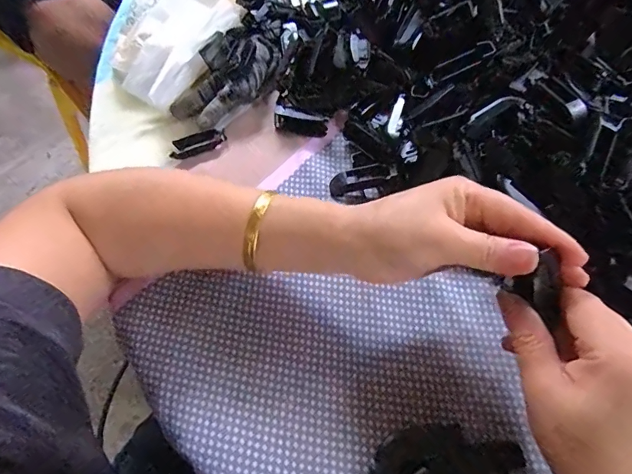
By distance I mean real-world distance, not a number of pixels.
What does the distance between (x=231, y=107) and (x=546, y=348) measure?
0.313m

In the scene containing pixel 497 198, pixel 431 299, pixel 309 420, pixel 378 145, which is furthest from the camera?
pixel 378 145

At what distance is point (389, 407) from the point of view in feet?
0.902

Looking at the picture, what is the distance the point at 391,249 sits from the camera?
23.2 centimetres

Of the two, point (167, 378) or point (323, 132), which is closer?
point (167, 378)

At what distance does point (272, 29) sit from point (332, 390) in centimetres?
33.9

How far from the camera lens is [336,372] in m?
0.286

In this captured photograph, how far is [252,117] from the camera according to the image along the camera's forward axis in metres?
0.382

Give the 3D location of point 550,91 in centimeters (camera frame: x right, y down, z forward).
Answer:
(18.0, -11.2, 31.8)

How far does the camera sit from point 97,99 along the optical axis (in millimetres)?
418

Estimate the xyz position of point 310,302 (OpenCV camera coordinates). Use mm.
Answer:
(-4, 49, 309)

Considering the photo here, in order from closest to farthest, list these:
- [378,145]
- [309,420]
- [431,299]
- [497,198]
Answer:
[497,198] → [309,420] → [431,299] → [378,145]

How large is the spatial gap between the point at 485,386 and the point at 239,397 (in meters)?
0.166

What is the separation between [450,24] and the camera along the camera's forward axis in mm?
353

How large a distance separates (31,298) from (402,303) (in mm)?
235

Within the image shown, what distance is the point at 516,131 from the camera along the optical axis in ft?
1.030

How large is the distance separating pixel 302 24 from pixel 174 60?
126 millimetres

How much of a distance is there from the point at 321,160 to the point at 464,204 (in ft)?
0.528

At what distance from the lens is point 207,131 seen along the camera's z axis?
37.4 cm

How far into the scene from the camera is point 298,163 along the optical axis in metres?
0.361

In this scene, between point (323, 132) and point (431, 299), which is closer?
point (431, 299)

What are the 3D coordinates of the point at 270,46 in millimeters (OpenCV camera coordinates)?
(-44, -185, 402)
